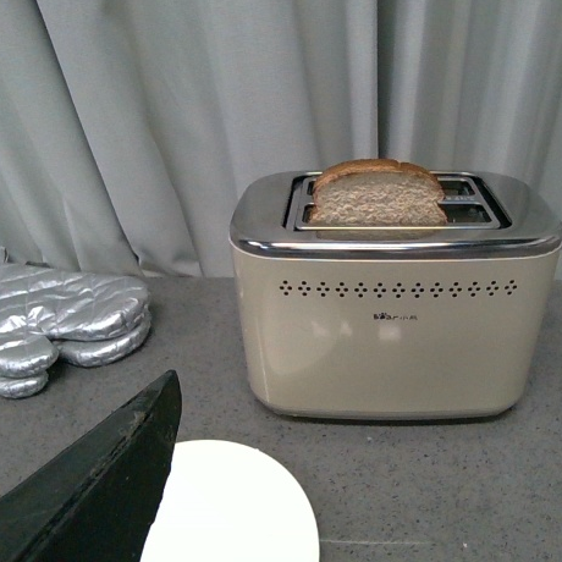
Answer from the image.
Quick one: lateral offset from the jaws to the plate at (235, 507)?
Left by 81 millimeters.
Which way is the bread from the gripper, left or right?
Right.
What's the image-vertical offset of the plate from the gripper's line in the wrist camera?
Down by 262 millimeters.
The gripper tips — how far from the beige toaster?
267 millimeters.
fingertips to the bread, forward component along the tool axis only?
255 millimeters.
